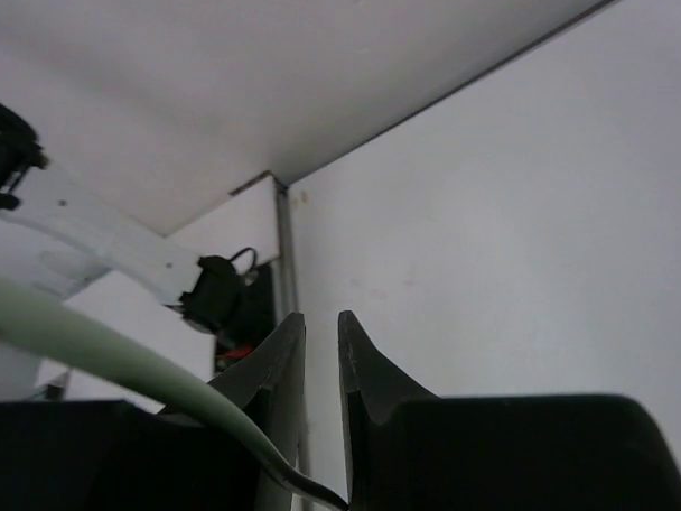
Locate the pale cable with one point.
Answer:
(111, 355)

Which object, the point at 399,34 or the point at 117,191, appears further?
the point at 117,191

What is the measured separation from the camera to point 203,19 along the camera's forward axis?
23.78 inches

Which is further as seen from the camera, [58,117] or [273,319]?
[58,117]

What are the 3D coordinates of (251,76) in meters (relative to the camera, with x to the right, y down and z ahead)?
(-0.136, -0.273, 0.678)

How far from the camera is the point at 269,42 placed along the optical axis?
0.642 metres

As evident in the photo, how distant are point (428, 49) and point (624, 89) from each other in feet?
0.962

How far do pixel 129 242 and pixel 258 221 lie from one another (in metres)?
0.302

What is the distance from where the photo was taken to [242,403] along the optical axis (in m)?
0.073

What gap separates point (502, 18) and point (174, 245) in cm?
58.6

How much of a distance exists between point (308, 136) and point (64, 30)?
1.235 ft

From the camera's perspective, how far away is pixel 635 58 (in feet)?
1.727

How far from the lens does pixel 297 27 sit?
2.082ft

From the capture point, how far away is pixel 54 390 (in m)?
0.788

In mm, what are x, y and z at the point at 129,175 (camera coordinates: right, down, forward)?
(-370, -140, 771)

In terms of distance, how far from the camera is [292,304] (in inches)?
24.30

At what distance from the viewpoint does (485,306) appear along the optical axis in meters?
0.466

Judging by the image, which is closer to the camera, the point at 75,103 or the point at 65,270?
the point at 75,103
